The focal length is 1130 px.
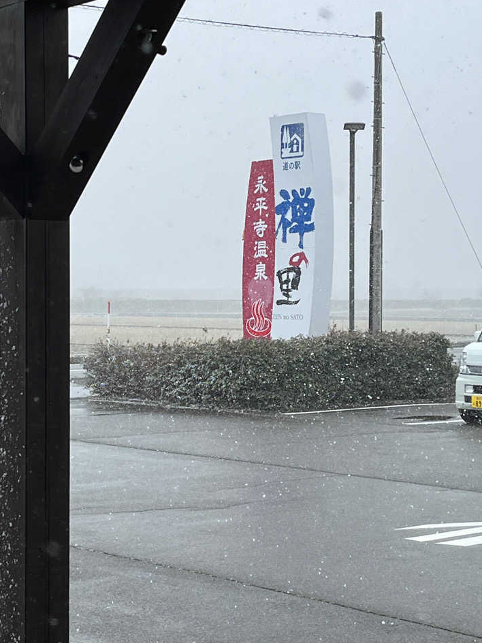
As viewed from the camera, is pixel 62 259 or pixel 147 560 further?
pixel 147 560

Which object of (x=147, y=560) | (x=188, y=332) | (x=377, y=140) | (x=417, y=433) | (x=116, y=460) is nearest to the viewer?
(x=147, y=560)

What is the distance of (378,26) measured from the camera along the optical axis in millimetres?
23640

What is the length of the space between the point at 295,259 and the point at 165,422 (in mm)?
4637

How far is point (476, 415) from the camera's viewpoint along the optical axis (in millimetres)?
15666

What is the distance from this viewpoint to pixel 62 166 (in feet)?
12.8

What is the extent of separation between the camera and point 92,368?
19.5 meters

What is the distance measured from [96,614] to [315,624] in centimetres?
118

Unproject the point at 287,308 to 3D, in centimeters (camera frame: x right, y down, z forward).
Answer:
(80, -23, 1936)

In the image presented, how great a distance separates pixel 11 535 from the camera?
406 cm

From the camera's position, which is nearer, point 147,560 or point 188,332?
point 147,560

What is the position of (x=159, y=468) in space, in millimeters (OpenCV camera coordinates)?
(-836, 1507, 11598)

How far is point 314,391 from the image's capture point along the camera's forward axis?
1725 centimetres

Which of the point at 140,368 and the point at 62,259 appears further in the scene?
the point at 140,368

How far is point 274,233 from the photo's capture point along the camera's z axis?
19.4 m

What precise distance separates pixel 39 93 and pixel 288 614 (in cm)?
330

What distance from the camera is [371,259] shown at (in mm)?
23182

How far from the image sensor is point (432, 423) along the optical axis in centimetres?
1575

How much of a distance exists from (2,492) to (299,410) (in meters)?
12.9

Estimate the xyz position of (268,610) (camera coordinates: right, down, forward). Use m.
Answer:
(0.15, 1.58, 6.16)

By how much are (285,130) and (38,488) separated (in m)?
15.8

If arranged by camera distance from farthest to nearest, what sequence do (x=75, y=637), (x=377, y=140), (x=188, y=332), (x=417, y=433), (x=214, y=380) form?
(x=188, y=332) → (x=377, y=140) → (x=214, y=380) → (x=417, y=433) → (x=75, y=637)

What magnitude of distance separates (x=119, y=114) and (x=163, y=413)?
13.2 m
